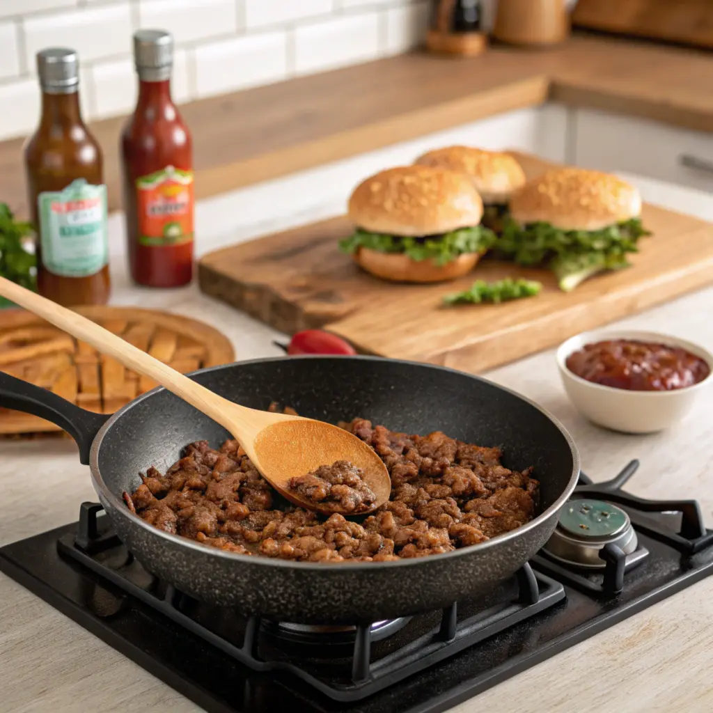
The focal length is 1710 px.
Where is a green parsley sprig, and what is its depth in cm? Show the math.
Position in the image: (495, 292)
Edge pixels: (443, 299), (541, 285)
Size in the image = sqrt((541 - 443)**2 + (299 - 285)**2) = 99 px
True size ~ 7.4 cm
Distance from the camera = focal length * true size / size in the image = 1710 * 7.4 / 99 = 127.8 cm
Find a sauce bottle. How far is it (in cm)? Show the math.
Position in the image: (157, 171)
Edge pixels: (151, 30), (161, 287)
Size in the image = sqrt((161 - 151)**2 + (287 - 30)**2) = 257 px
True size ~ 19.2 cm
Distance from the camera = focal length * true size / size in the image = 1710 * 19.2 / 257 = 127.8 cm
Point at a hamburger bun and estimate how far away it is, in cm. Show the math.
Position in the image: (416, 202)
Edge pixels: (349, 203), (481, 200)
Size in the image = sqrt((481 - 349)**2 + (203 - 200)**2) = 132 px
True size ~ 10.3 cm
Distance from the camera = focal length * true size / size in the image = 1710 * 10.3 / 132 = 133.4 cm
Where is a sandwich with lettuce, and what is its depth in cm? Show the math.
Position in the image: (416, 225)
Edge pixels: (354, 224), (495, 235)
Size in the image = sqrt((495 - 354)**2 + (235 - 224)**2) = 141 px
True size ~ 10.9 cm
Distance from the camera = focal length * true size / size in the image = 1710 * 10.9 / 141 = 132.2 cm
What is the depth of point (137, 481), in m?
0.996
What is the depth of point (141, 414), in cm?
100.0
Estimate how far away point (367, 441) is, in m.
1.024
